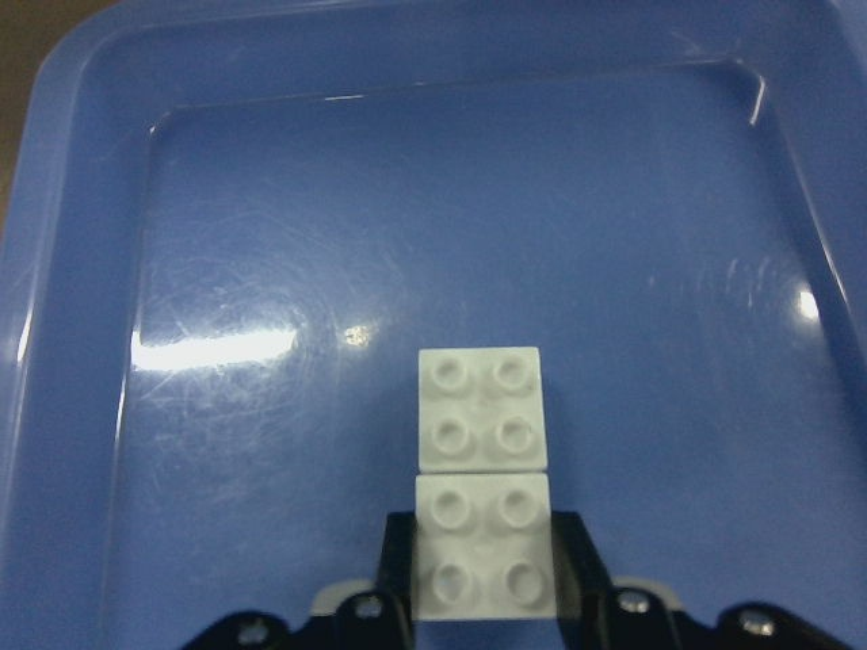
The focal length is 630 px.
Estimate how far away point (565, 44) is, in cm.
21.9
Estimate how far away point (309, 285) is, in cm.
19.8
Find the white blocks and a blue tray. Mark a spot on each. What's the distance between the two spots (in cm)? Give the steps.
White blocks: at (482, 408), depth: about 16.0 cm
Blue tray: at (83, 271), depth: about 18.3 cm
Offset across the image: about 12.0 cm
Depth offset = 18.3 - 16.0 = 2.3 cm
Distance = sqrt(offset across the image^2 + depth offset^2) = sqrt(12.0^2 + 2.3^2) = 12.2 cm
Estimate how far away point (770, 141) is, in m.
0.21
